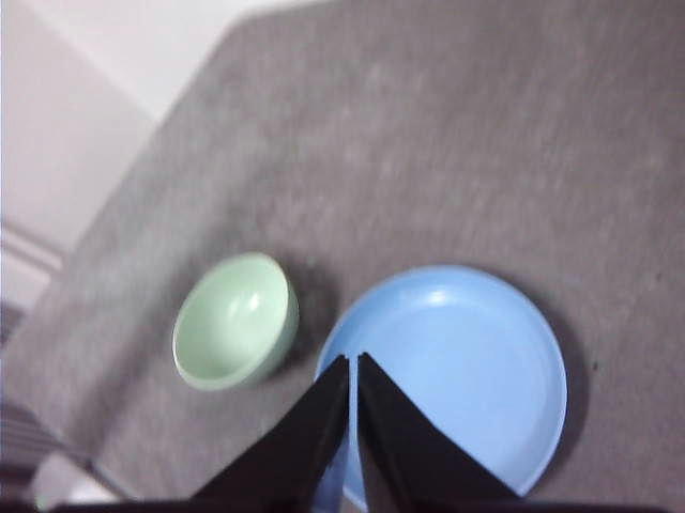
### What left-right and up-down translation of the end effector aligns it with the plate @ 450,376, leaving depth alone?
right: 79 mm / down: 158 mm

### The bowl @ 237,319, left of the hand or right of it?
left

### Is the bowl @ 237,319 still farther away than 820 mm along the line the tool tip is pointing? True or false?
false

